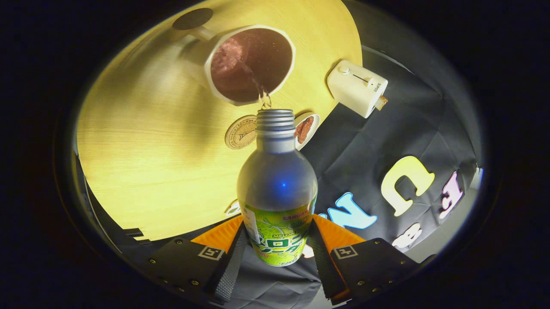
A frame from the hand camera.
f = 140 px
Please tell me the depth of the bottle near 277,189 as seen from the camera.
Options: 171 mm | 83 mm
83 mm
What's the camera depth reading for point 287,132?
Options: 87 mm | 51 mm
87 mm
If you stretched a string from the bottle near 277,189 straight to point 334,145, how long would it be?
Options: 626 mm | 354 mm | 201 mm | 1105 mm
626 mm
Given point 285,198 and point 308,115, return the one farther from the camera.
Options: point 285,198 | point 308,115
point 308,115
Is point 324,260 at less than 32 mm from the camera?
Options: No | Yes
No
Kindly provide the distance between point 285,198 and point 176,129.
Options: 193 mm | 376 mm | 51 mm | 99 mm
193 mm
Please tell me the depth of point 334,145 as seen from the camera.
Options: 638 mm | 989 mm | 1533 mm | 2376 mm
638 mm
